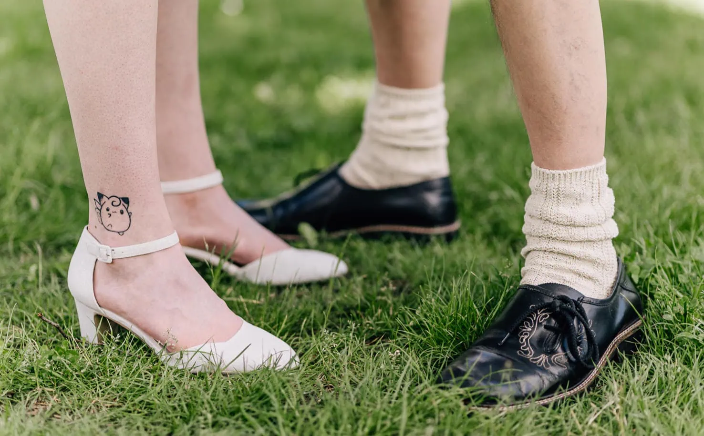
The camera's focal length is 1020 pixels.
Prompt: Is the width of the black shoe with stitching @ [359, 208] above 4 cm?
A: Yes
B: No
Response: A: Yes

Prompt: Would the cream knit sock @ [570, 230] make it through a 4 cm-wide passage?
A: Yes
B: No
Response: B: No

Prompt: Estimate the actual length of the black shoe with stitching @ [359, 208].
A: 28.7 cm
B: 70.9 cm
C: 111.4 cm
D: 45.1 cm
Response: A: 28.7 cm

